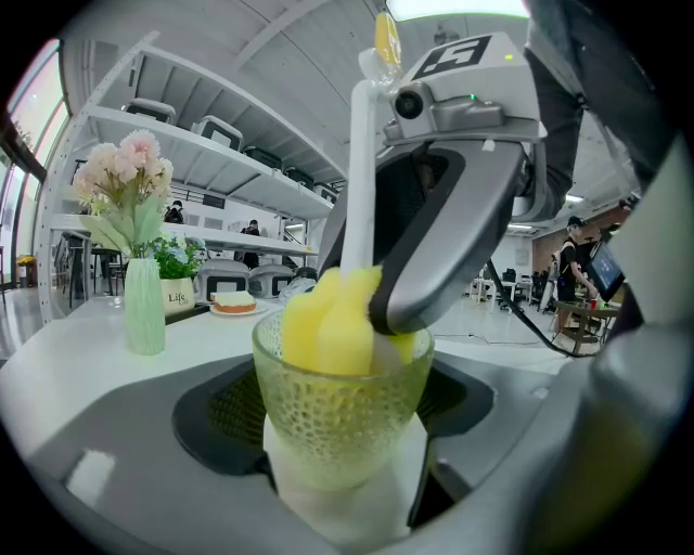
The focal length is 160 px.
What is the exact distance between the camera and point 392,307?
6.1 cm

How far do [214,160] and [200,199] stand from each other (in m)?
5.463

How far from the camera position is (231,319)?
313mm

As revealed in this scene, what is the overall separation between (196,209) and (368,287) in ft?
20.657

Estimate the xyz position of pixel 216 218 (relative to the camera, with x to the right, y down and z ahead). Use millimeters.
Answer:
(-4220, -1927, 4450)

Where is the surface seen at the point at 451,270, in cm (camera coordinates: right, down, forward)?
(4.1, -0.2, 5.5)

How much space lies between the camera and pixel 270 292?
1112mm

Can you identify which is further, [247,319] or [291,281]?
[291,281]

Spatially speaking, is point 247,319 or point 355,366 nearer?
point 355,366

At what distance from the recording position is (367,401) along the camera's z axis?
0.047 metres

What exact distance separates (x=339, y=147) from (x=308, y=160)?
142.2cm

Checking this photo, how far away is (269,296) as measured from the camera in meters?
1.113

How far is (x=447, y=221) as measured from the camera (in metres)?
0.060

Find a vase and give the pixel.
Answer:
(145,317)

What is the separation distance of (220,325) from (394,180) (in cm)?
36.8

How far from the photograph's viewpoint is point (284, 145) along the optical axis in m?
1.033

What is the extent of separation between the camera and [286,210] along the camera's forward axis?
150.8cm
